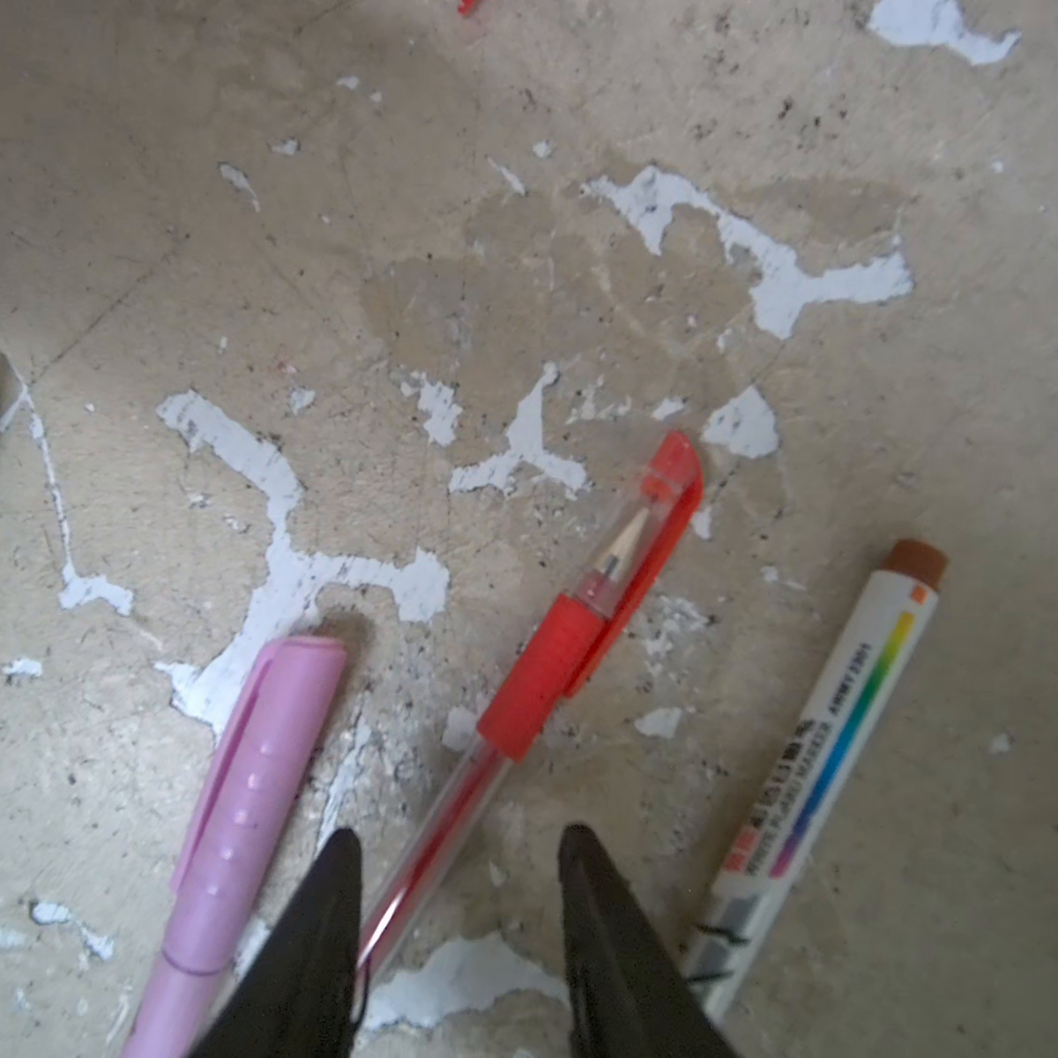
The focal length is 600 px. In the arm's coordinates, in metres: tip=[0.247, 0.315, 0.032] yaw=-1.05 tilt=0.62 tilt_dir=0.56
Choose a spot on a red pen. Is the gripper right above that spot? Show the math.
Red pen: pixel (590, 614)
Where the gripper would land: (460, 829)
Offset right in the image ≈ 0.024 m
Offset up in the image ≈ 0.038 m
Image right, in the arm's axes = (cos(yaw), sin(yaw)) = (cos(-1.05), sin(-1.05)) = (0.498, -0.867)
Image up, in the arm's axes = (-sin(yaw), cos(yaw)) = (0.867, 0.498)
Move = offset right × image right + offset up × image up = 0.024 × (0.498, -0.867) + 0.038 × (0.867, 0.498) = (0.045, -0.002) m
Target = tip + move = (0.247, 0.315) + (0.045, -0.002) = (0.292, 0.313) m
Length of the move = √(0.045² + (-0.002)²) = 0.045 m
Lined up (within 0.02 m)? 0.045 ≥ 0.02, so no
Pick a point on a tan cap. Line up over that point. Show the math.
Tan cap: pixel (919, 560)
Where the gripper would land: (460, 829)
Offset right in the image ≈ 0.085 m
Offset up in the image ≈ 0.047 m
Image right, in the arm's axes = (cos(yaw), sin(yaw)) = (cos(-1.05), sin(-1.05)) = (0.498, -0.867)
Image up, in the arm's axes = (-sin(yaw), cos(yaw)) = (0.867, 0.498)
Move = offset right × image right + offset up × image up = 0.085 × (0.498, -0.867) + 0.047 × (0.867, 0.498) = (0.083, -0.050) m
Target = tip + move = (0.247, 0.315) + (0.083, -0.050) = (0.330, 0.265) m
Length of the move = √(0.083² + (-0.050)²) = 0.097 m
Lined up already (within 0.02 m)? 0.097 ≥ 0.02, so no
